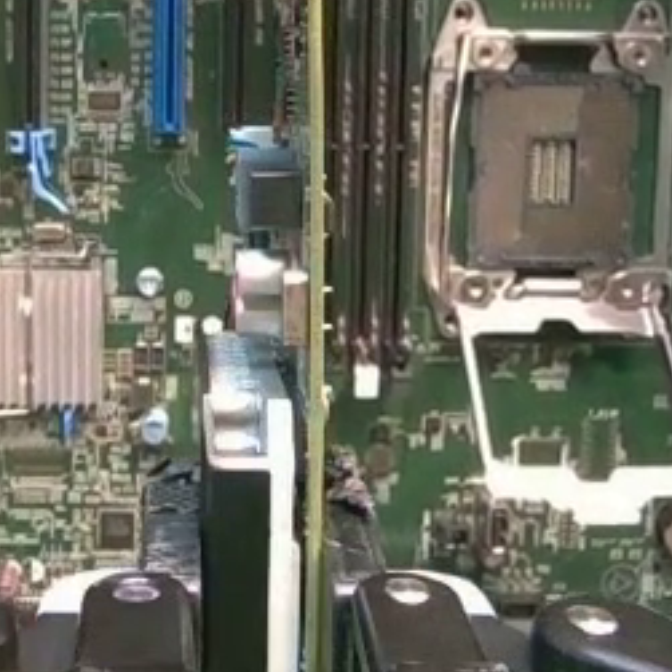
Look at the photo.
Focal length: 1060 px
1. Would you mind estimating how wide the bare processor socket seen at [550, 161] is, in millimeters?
49
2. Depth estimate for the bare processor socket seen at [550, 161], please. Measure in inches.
12.5
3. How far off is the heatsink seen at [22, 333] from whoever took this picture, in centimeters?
31.7
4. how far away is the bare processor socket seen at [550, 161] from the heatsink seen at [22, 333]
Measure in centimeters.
16.7
